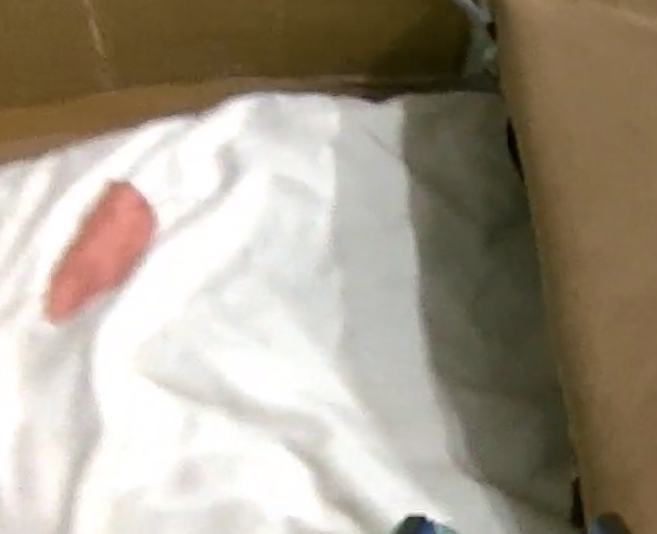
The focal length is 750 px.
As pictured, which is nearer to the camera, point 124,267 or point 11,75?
point 124,267

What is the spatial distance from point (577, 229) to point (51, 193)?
0.878 ft

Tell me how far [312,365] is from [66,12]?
0.907 ft

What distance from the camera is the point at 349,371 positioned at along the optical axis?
314mm

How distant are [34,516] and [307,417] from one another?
0.416 feet

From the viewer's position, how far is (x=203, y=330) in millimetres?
328

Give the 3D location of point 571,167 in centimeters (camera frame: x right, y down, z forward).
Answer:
(8.7, -3.7, 25.8)

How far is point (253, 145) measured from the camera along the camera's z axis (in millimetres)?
375

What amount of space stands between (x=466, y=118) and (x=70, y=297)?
0.718 ft

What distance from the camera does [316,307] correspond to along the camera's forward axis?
33.2cm

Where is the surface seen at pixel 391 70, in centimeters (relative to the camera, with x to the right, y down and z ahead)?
(3.6, -12.6, 46.5)

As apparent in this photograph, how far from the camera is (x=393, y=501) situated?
0.918 feet

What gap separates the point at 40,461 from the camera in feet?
0.975

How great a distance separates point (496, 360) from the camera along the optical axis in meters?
0.313

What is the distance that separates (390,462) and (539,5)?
0.650 ft

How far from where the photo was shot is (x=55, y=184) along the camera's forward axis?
1.240 ft

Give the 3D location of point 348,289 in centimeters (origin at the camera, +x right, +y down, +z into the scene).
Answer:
(0.9, 1.0, 33.5)

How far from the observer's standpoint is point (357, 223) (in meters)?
0.351

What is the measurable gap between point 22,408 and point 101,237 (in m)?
0.092

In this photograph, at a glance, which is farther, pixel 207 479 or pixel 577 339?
pixel 207 479

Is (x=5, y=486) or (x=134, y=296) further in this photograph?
(x=134, y=296)

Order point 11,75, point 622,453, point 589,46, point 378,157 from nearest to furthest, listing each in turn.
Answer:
point 622,453
point 589,46
point 378,157
point 11,75

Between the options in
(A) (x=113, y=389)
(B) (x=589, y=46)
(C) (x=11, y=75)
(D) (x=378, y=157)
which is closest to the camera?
(B) (x=589, y=46)
